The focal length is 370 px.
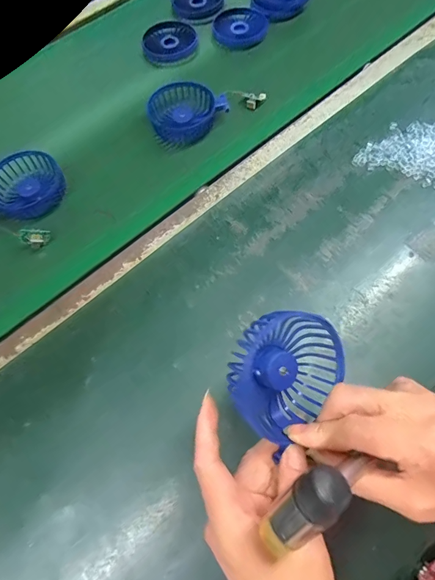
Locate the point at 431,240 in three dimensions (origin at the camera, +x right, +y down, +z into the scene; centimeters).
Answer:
(23.5, -5.5, 40.1)

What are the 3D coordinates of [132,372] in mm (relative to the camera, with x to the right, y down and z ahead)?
(-83, 80, 355)

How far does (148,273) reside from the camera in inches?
15.67

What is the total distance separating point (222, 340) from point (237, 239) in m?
0.118

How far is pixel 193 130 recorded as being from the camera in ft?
1.572

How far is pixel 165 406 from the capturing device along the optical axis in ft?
1.126

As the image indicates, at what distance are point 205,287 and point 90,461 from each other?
0.645 feet

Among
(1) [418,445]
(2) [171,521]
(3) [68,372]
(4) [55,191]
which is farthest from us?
(4) [55,191]

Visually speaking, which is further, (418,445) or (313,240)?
(313,240)

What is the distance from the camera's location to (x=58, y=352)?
1.215 feet

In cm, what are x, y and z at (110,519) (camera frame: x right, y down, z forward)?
(-9.1, 19.6, 31.1)

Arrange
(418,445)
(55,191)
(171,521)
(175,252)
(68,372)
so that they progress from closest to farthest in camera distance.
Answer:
(418,445)
(171,521)
(68,372)
(175,252)
(55,191)

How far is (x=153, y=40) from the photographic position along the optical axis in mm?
573

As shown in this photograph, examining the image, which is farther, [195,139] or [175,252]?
[195,139]

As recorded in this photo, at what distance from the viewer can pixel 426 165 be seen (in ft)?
1.422

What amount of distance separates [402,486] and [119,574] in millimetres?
234

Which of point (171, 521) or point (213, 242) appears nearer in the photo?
point (171, 521)

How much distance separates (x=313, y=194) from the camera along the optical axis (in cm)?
43.2

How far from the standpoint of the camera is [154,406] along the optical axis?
0.343m

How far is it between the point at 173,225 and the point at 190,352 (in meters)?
0.155

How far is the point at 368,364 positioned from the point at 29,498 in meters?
0.332

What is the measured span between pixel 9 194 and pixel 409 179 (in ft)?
1.573

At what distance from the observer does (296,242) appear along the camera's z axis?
408 mm
